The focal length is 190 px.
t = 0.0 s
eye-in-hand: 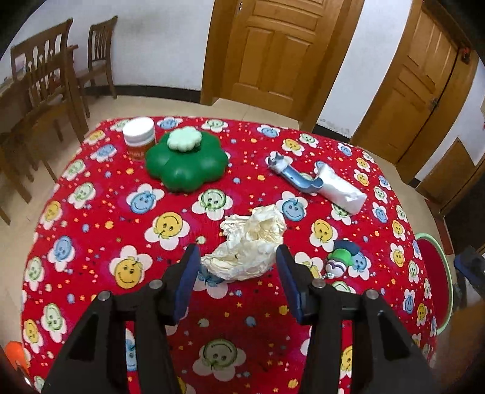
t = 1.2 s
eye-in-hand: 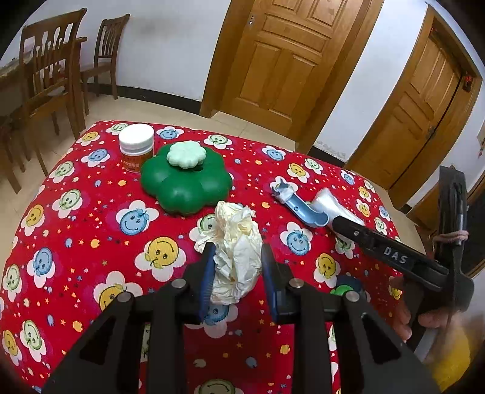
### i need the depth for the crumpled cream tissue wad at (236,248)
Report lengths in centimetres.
10.5

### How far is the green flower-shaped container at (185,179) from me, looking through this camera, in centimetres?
16.6

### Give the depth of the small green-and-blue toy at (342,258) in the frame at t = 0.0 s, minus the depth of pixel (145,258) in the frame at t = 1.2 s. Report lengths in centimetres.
2.4

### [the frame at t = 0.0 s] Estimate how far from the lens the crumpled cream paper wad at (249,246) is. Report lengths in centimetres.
12.1

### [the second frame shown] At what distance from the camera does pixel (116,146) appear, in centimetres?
20.1

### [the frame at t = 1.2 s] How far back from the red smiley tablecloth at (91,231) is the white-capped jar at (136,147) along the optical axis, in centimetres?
3.7

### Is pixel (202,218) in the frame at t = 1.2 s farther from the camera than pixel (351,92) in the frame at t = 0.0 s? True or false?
false

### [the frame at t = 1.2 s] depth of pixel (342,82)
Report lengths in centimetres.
97.9

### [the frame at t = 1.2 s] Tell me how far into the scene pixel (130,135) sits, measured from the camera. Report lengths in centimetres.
16.2

